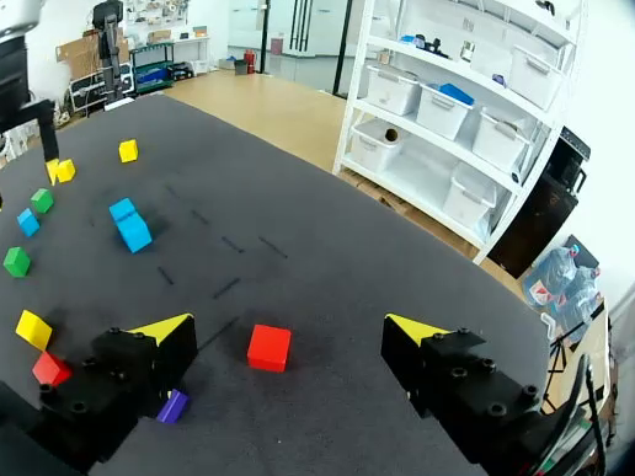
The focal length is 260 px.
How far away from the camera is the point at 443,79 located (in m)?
1.263

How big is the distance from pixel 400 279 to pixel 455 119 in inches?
44.89

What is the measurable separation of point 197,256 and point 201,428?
18.4 cm

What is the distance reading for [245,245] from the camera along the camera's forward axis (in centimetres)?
29.3

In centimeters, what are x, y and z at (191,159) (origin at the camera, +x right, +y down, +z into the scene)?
(-21.7, -13.6, 39.9)

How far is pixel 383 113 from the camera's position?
49.19 inches

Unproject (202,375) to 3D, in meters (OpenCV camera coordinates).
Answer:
(-0.096, 0.121, 0.186)

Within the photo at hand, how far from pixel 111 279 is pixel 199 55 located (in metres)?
3.978

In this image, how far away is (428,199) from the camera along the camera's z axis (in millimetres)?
1419

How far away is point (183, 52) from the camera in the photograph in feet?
8.372

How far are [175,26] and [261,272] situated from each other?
12.654ft

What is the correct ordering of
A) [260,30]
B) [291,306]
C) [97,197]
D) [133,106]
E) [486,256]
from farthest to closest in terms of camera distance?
[260,30], [486,256], [133,106], [97,197], [291,306]

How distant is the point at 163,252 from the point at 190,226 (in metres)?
0.050

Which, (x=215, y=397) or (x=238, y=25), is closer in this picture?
(x=215, y=397)

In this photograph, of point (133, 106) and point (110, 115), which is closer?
point (110, 115)

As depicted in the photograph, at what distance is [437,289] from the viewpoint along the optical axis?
0.961 feet

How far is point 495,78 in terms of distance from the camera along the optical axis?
2.864 feet

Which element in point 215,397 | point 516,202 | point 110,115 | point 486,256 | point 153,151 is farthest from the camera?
point 486,256

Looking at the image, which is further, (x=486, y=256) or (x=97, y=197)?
(x=486, y=256)

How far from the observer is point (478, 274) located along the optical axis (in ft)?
1.046

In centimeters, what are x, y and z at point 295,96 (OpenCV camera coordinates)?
(-22.9, -164.5, 270.5)

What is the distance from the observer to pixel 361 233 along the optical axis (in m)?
0.337

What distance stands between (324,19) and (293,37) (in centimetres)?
52.8
